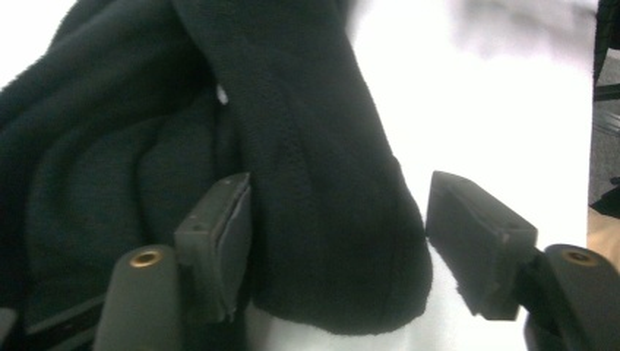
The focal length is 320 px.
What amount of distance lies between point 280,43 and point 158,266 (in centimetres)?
9.1

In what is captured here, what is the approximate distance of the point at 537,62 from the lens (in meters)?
0.22

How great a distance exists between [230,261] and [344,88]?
0.289ft

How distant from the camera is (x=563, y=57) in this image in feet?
0.75

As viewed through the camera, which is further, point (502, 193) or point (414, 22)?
point (414, 22)

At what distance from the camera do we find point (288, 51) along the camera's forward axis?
0.12 meters

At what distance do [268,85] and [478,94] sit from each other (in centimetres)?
15.7

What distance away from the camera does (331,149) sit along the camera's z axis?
109 millimetres

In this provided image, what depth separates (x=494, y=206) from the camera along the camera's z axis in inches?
3.11

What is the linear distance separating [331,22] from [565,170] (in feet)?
0.55

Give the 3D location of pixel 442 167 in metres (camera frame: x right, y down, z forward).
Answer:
(0.075, -0.005, 0.180)

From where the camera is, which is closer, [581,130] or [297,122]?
[297,122]

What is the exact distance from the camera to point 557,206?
0.18 meters

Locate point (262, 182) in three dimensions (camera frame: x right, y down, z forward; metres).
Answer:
(-0.015, 0.002, 0.101)

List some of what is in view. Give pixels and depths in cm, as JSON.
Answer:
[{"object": "black cloth", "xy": [307, 182], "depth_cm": 10.0}]

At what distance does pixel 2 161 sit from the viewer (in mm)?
98

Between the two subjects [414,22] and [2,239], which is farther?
[414,22]

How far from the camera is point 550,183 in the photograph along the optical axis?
7.32 inches
